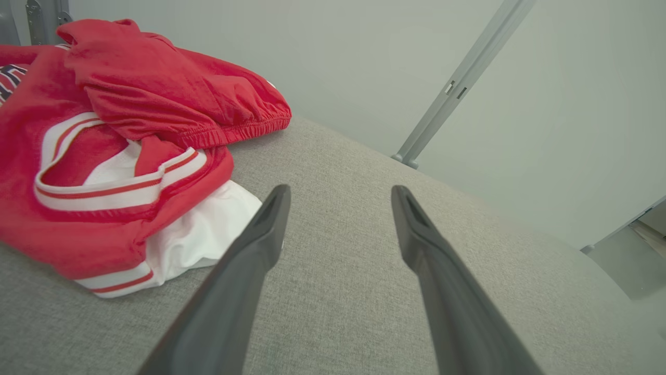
Prompt: What's the depth of the spot at pixel 159,129 in this frame in inches?
Response: 7.3 inches

Prompt: From the camera, how far is the spot at pixel 441,82 in inches?
Response: 26.2 inches

Prompt: Camera distance of the spot at pixel 381,177 in inches?
Response: 13.8 inches

